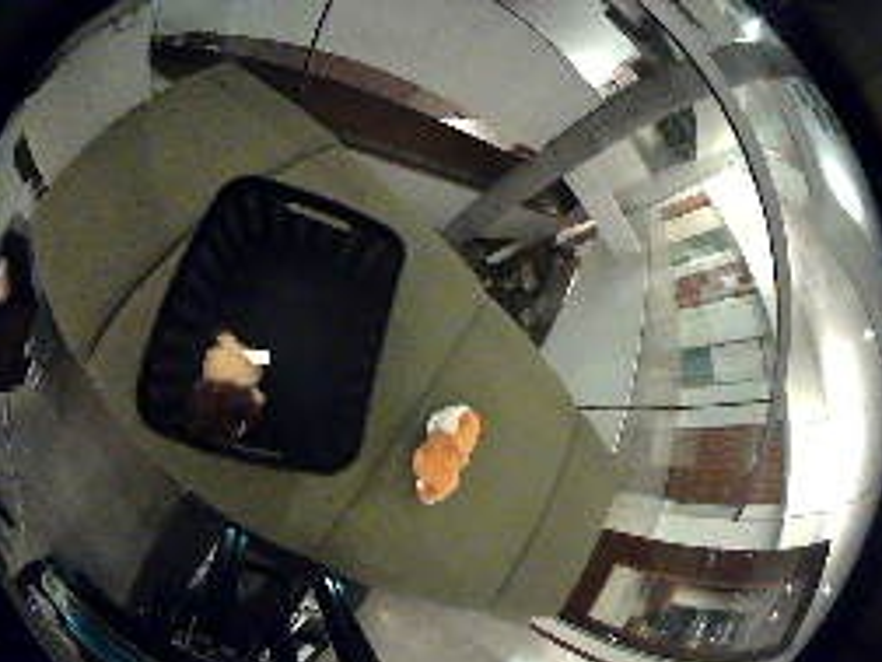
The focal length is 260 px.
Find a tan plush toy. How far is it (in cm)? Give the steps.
Location: (442, 460)
Edges: (425, 445), (467, 464)
Apparent size = √((467 - 425)² + (464 - 445)²) = 46 px
Actual size ≈ 9.0 cm
Depth = focal length · actual size / apparent size = 260 · 9.0 / 46 = 50.9 cm
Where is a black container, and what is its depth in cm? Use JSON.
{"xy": [285, 267], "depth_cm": 43.6}
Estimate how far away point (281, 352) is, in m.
0.421
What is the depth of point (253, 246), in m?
0.407
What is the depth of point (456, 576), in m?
0.535
